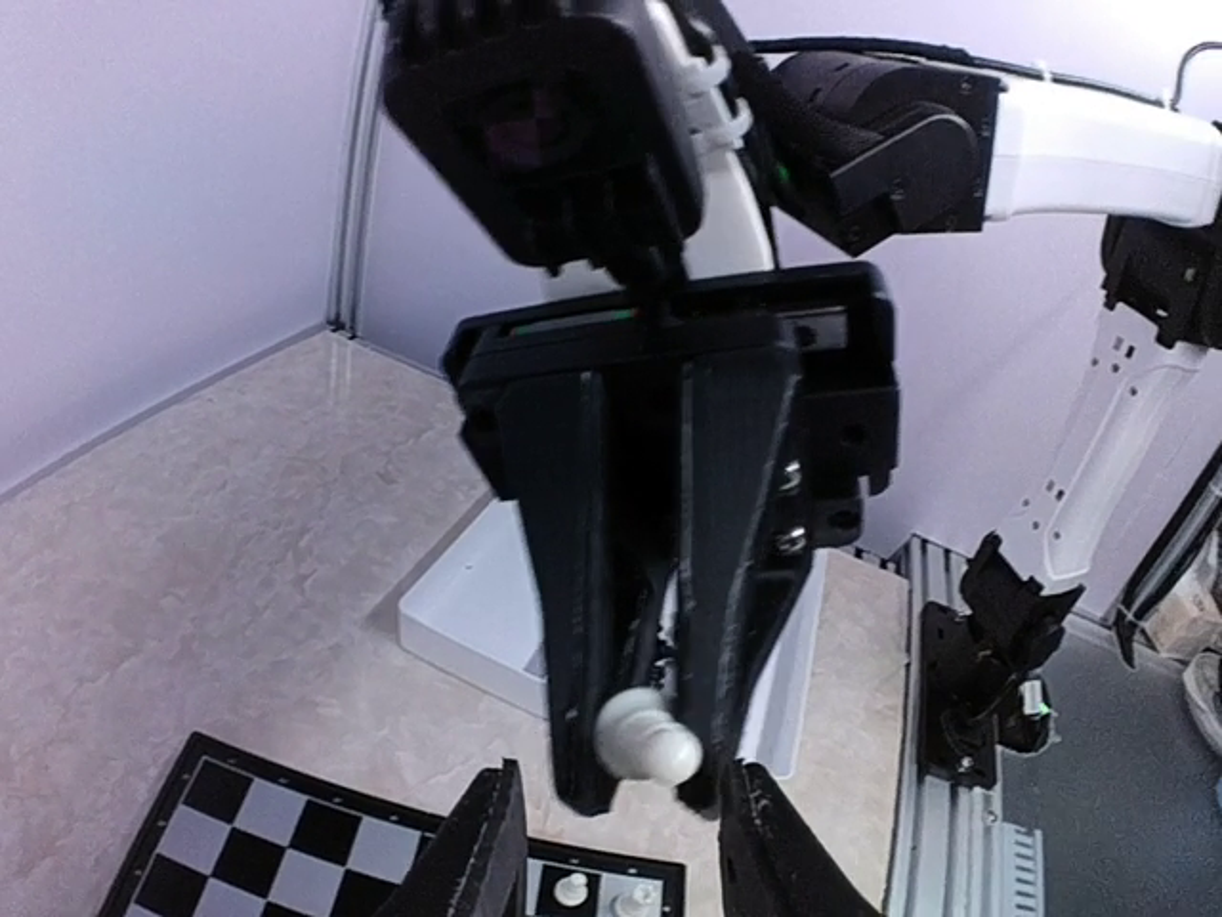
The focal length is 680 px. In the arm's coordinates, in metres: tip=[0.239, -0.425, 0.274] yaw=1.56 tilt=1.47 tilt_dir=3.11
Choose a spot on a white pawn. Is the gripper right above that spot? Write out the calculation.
White pawn: at (569, 889)
Where the gripper would land: (621, 793)
Offset right in the picture ≈ 0.033 m (as if seen from straight overhead; perspective puts the point's pixel left of the landing spot)
Offset up in the picture ≈ 0.079 m (as if seen from straight overhead; perspective puts the point's pixel below the landing spot)
Picture right, in the arm's axes = (cos(yaw), sin(yaw)) = (cos(1.56), sin(1.56)) = (0.011, 1.000)
Picture up, in the arm's axes = (-sin(yaw), cos(yaw)) = (-1.000, 0.011)
Move = offset right * picture right + offset up * picture up = 0.033 * (0.011, 1.000) + 0.079 * (-1.000, 0.011) = (-0.079, 0.034) m
New position = tip + move = (0.239, -0.425) + (-0.079, 0.034) = (0.160, -0.391) m
Distance to move = sqrt((-0.079)^2 + 0.034^2) = 0.086 m
Lined up (within 0.02 m)? 0.086 >= 0.02, so no
